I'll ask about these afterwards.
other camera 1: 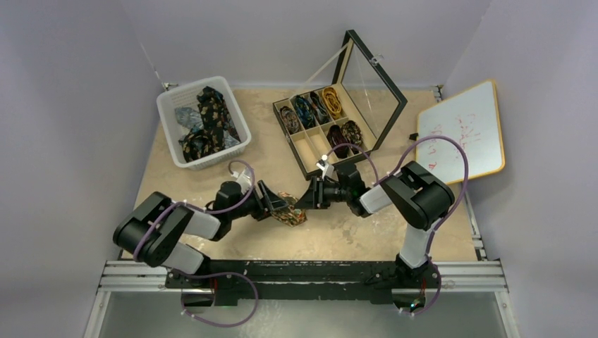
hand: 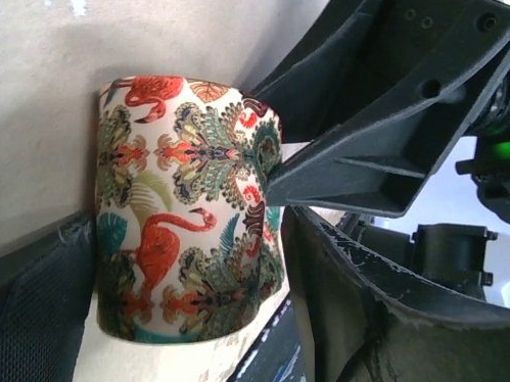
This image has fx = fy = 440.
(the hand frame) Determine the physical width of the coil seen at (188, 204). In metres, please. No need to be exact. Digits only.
0.05
